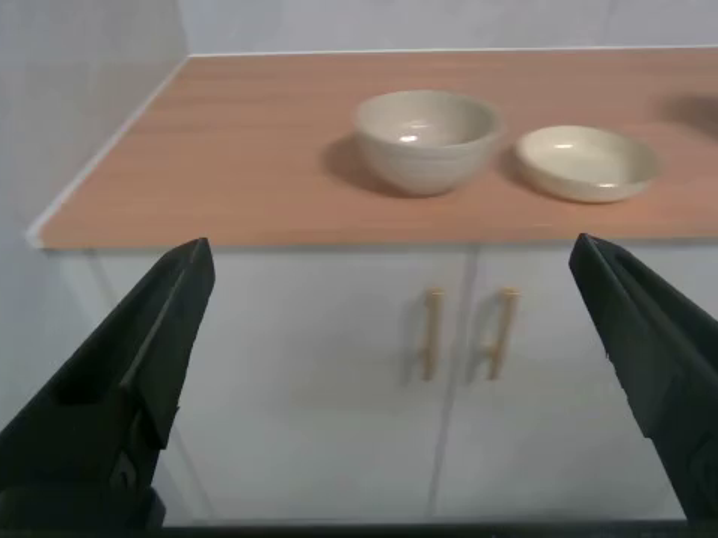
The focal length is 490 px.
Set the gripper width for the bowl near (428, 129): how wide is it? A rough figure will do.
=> ~12 centimetres
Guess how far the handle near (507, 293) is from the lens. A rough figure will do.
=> ~51 centimetres
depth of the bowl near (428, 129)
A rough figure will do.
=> ~54 centimetres
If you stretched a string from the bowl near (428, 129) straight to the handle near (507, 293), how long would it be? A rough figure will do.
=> ~20 centimetres
